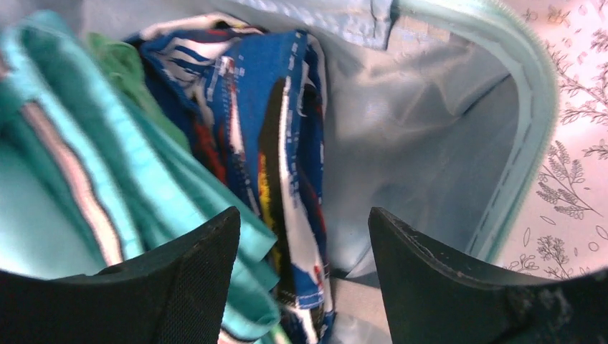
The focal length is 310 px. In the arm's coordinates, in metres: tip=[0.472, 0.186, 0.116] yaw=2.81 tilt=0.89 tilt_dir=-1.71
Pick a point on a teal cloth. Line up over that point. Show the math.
Teal cloth: pixel (161, 195)
Where the gripper would land: (324, 203)
Offset right in the image ~ -0.077 m
Offset up in the image ~ 0.008 m
Image right, in the arm's axes = (cos(yaw), sin(yaw)) = (cos(2.81), sin(2.81)) = (-0.946, 0.326)
Image up, in the arm's axes = (-sin(yaw), cos(yaw)) = (-0.326, -0.946)
Move = offset right * image right + offset up * image up = -0.077 * (-0.946, 0.326) + 0.008 * (-0.326, -0.946) = (0.070, -0.033) m
Goal = tip + move = (0.472, 0.186) + (0.070, -0.033) = (0.542, 0.153) m
Length of the move = sqrt(0.070**2 + (-0.033)**2) = 0.077 m
Already lined up (within 0.02 m)? 0.077 >= 0.02, so no
